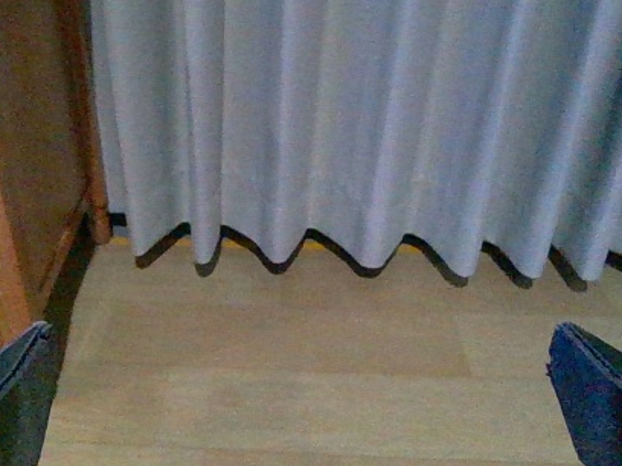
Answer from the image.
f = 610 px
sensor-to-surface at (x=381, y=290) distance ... 985 millimeters
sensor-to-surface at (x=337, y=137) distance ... 906 millimeters
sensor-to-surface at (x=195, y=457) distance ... 696 millimeters
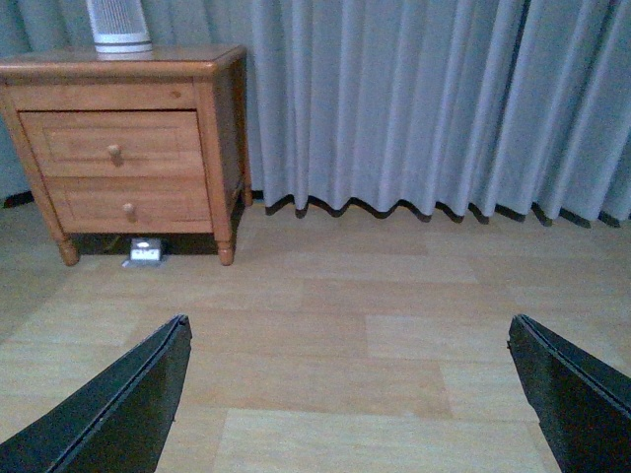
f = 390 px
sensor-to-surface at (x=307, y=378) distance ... 742 millimeters
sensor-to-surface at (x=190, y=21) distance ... 1066 millimeters
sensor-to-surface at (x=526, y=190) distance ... 1221 millimeters
